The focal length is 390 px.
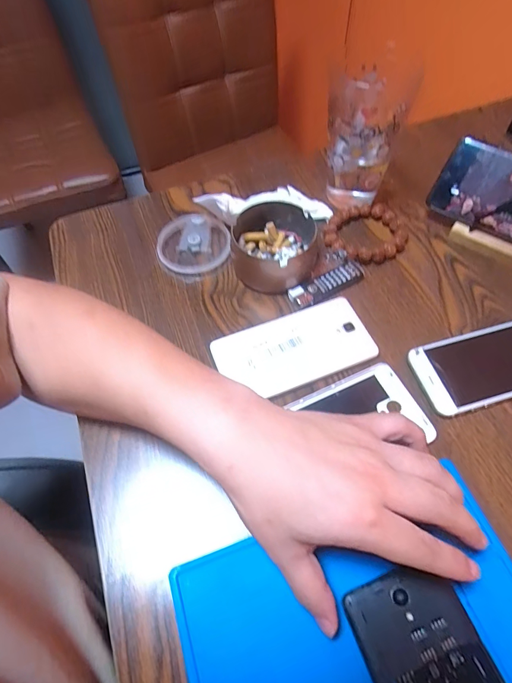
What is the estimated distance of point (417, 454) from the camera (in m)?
0.251

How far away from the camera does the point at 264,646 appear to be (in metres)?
0.256

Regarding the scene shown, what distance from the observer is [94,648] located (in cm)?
25.7

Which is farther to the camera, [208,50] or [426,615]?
[208,50]

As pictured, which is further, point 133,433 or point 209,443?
point 133,433

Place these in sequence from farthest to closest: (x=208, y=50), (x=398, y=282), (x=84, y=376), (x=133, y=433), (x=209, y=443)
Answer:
(x=208, y=50) → (x=398, y=282) → (x=133, y=433) → (x=84, y=376) → (x=209, y=443)

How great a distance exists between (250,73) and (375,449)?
1.030 meters

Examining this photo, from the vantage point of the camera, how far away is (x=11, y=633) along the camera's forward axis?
20.6 cm

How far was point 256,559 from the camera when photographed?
27.8 cm

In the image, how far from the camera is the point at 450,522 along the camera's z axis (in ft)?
0.768

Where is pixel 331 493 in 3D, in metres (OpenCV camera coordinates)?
(0.043, 0.087, 0.220)

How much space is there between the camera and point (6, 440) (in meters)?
0.689

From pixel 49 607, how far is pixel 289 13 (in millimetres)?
1192

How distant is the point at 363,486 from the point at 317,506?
0.029m

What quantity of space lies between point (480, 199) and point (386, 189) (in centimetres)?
10.7

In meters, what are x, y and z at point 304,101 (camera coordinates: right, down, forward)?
(0.157, -0.779, 1.251)

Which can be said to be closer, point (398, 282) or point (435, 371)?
point (435, 371)

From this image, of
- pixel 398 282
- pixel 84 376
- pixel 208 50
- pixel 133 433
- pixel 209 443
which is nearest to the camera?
pixel 209 443

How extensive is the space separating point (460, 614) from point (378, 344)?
0.687 feet

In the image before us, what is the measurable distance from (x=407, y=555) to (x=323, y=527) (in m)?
0.050

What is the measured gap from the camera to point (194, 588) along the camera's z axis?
270 millimetres

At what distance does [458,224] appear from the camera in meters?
0.422

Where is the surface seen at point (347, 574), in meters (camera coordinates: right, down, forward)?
(0.064, 0.163, 0.270)
